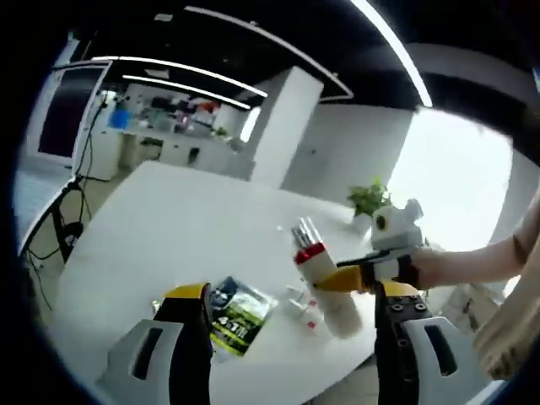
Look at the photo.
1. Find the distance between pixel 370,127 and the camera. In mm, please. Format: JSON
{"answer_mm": 2545}
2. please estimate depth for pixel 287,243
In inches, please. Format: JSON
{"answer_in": 23.8}
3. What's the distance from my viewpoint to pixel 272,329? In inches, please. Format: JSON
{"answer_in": 10.5}
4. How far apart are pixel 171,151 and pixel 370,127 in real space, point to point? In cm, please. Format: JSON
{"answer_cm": 298.1}
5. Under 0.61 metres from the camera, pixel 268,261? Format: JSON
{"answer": true}
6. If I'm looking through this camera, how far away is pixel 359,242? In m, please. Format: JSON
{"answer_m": 0.917}
